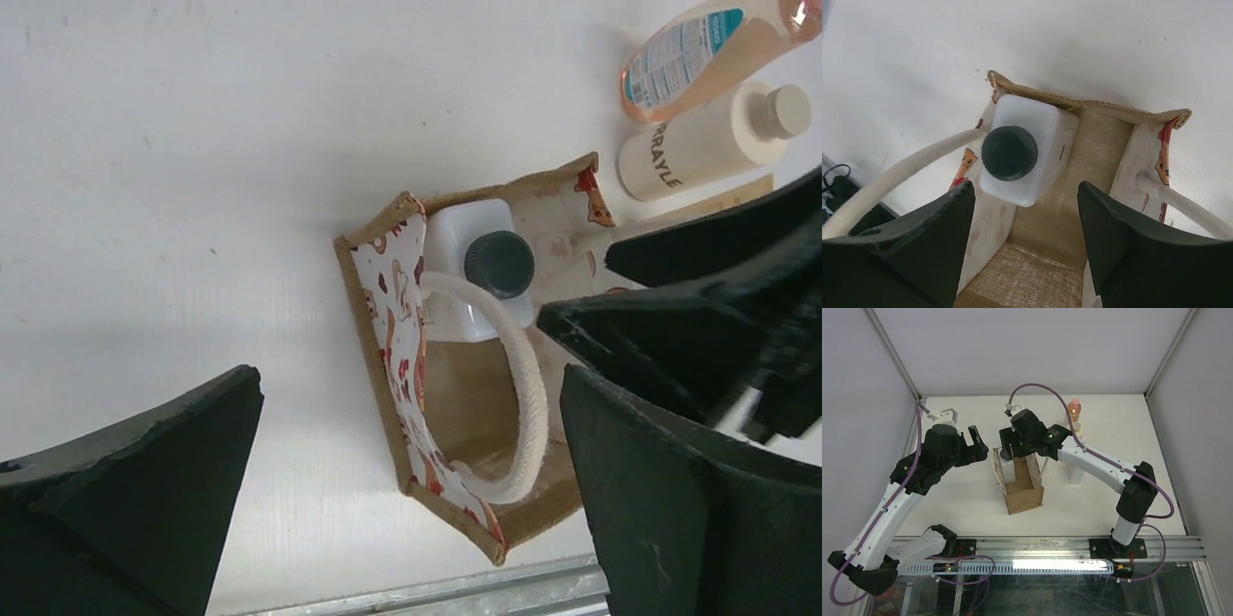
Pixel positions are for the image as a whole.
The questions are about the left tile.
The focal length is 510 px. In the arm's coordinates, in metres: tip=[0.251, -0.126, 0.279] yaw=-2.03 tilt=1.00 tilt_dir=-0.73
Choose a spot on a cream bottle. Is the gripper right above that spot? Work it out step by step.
Cream bottle: at (713, 135)
Spot straight below the gripper: (286, 358)
Gap right in the picture: about 0.320 m
Gap up in the picture: about 0.183 m
Picture right, in the arm's axes = (cos(yaw), sin(yaw)) = (cos(-2.03), sin(-2.03)) = (-0.443, -0.896)
Picture up, in the arm's axes = (-sin(yaw), cos(yaw)) = (0.896, -0.443)
Move = gap right * picture right + gap up * picture up = 0.320 * (-0.443, -0.896) + 0.183 * (0.896, -0.443) = (0.022, -0.368) m
Goal = tip + move = (0.251, -0.126) + (0.022, -0.368) = (0.273, -0.494) m
Length of the move = sqrt(0.022^2 + (-0.368)^2) = 0.369 m
Lined up (within 0.02 m)? 0.369 >= 0.02, so no
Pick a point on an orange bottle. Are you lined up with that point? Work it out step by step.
Orange bottle: at (700, 51)
Spot straight below the gripper: (286, 358)
Gap right in the picture: about 0.327 m
Gap up in the picture: about 0.264 m
Picture right, in the arm's axes = (cos(yaw), sin(yaw)) = (cos(-2.03), sin(-2.03)) = (-0.443, -0.896)
Picture up, in the arm's axes = (-sin(yaw), cos(yaw)) = (0.896, -0.443)
Move = gap right * picture right + gap up * picture up = 0.327 * (-0.443, -0.896) + 0.264 * (0.896, -0.443) = (0.092, -0.410) m
Goal = tip + move = (0.251, -0.126) + (0.092, -0.410) = (0.343, -0.536) m
Length of the move = sqrt(0.092^2 + (-0.410)^2) = 0.420 m
Lined up (within 0.02 m)? 0.420 >= 0.02, so no
